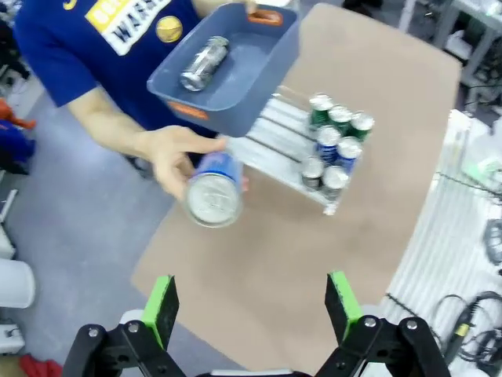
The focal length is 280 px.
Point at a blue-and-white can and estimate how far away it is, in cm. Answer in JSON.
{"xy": [328, 137], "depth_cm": 59.3}
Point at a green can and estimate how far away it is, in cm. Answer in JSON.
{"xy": [361, 123], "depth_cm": 59.1}
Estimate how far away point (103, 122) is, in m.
0.48
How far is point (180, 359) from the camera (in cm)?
145.2
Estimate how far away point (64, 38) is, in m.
0.41
